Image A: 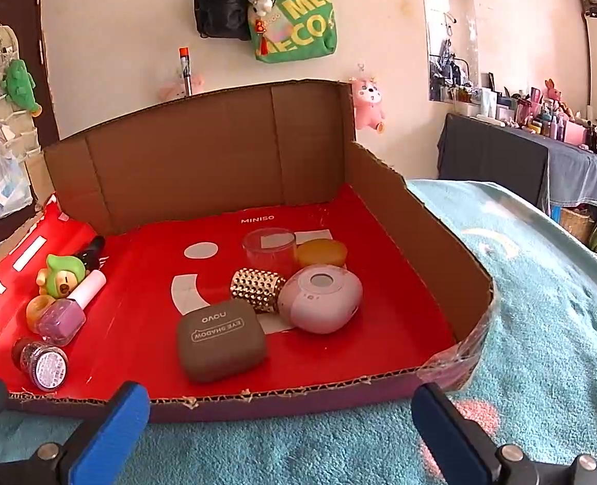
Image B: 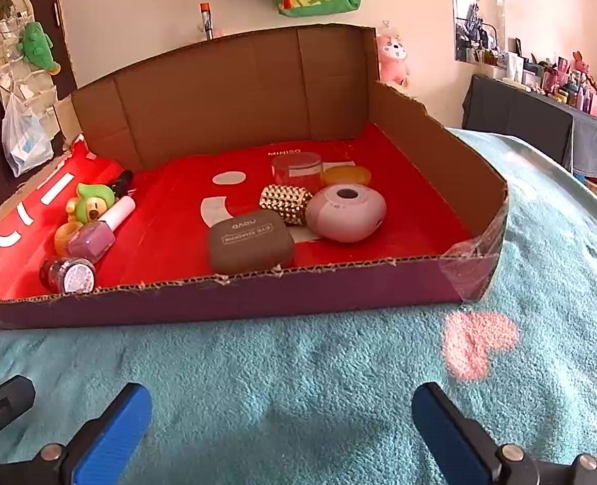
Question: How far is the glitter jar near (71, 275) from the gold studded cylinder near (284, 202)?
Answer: 15 cm

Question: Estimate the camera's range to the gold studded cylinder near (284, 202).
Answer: 20 cm

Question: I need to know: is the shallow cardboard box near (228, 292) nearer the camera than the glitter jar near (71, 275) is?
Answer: yep

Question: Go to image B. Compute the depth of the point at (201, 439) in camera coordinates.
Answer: 10 cm

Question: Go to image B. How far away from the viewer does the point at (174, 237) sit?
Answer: 22 cm

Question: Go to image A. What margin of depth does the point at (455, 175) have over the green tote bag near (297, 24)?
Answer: 36 cm

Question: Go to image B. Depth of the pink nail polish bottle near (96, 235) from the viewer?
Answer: 21 cm

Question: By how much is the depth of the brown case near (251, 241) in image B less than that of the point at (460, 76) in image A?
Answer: 108 cm

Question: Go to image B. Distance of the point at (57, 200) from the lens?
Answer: 26 cm

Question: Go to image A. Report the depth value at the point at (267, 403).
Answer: 11 cm

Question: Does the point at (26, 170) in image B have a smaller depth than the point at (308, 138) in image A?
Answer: nope

